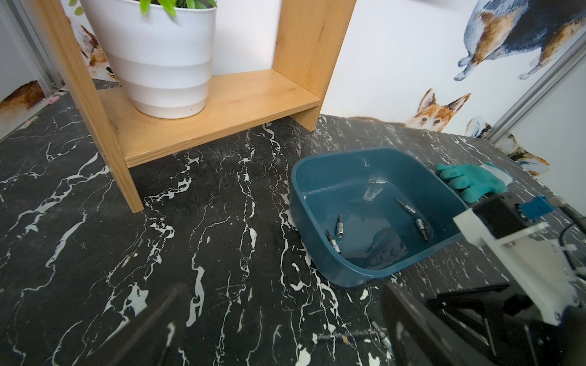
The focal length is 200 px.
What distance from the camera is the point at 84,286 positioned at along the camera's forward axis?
19.2cm

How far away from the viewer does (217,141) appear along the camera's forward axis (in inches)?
14.69

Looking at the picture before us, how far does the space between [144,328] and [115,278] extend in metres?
0.185

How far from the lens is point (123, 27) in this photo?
0.180 metres

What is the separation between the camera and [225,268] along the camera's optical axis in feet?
0.752

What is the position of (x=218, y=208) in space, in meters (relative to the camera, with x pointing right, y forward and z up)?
(-0.093, 0.280, -0.038)

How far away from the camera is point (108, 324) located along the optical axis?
0.582 feet

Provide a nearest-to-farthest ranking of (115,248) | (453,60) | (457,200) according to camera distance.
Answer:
(115,248)
(457,200)
(453,60)

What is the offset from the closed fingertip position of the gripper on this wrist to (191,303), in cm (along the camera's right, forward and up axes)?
(-9.3, 10.6, -6.4)

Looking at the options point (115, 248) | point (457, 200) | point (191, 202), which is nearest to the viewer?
point (115, 248)

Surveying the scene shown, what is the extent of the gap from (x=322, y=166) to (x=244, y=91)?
195mm

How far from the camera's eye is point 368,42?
1.524 ft

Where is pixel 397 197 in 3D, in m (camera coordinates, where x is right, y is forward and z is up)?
(0.198, 0.365, -0.032)

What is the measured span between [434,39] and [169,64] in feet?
1.863

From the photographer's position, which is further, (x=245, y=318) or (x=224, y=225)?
(x=224, y=225)

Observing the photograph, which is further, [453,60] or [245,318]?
[453,60]

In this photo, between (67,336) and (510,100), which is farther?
(510,100)

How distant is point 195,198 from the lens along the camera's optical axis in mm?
282

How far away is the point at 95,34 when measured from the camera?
19.8 centimetres

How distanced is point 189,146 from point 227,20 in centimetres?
30.7

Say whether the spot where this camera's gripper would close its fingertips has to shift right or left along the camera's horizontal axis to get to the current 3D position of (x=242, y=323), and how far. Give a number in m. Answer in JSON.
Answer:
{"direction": "left", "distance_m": 0.043}

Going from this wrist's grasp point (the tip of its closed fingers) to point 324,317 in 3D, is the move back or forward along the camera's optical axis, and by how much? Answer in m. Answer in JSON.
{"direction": "forward", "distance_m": 0.121}

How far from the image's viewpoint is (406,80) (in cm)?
53.2

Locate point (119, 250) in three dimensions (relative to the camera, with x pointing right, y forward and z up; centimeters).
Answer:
(-17.9, 21.9, -7.2)

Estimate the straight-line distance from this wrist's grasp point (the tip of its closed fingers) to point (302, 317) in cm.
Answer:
14.6

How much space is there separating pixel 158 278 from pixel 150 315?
0.166 meters

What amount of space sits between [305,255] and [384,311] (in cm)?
17.3
